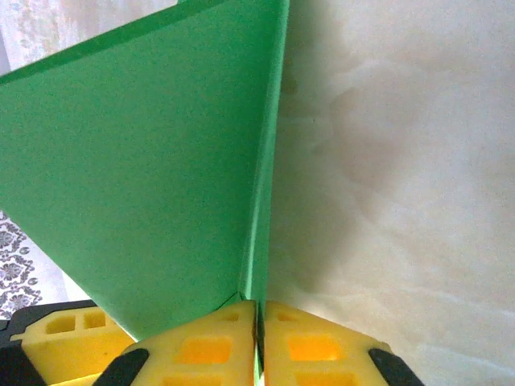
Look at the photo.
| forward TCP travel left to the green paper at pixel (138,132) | 1.8 cm |
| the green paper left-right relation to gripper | left |
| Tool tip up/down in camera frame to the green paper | up |
